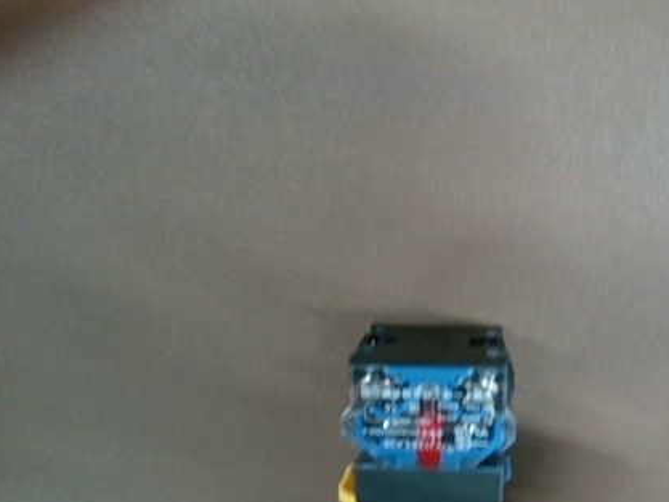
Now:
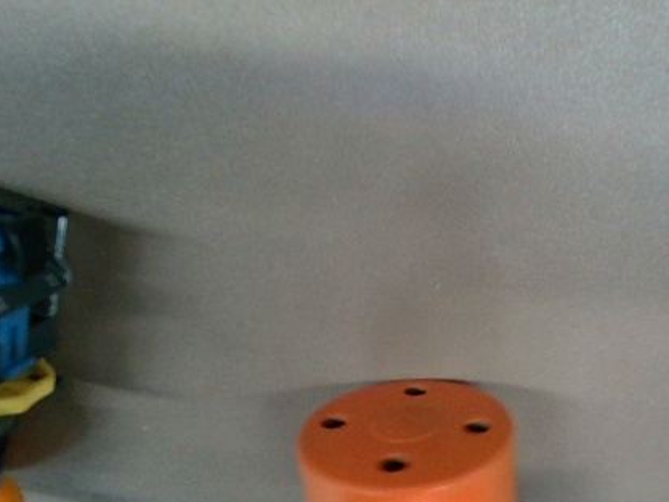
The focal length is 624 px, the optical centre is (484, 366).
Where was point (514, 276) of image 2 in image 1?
out of view
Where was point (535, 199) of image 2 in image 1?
out of view
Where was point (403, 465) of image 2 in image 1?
out of view
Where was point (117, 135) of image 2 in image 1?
out of view
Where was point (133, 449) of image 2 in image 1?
out of view
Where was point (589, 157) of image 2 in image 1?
out of view
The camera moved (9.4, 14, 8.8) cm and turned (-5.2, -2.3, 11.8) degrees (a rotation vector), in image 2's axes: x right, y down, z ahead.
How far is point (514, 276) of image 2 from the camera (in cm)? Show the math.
In image 1: out of view, so can't triangulate
Depth by eye: about 14.0 cm
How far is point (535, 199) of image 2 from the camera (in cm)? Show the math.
In image 1: out of view, so can't triangulate
Depth by eye: about 13.3 cm
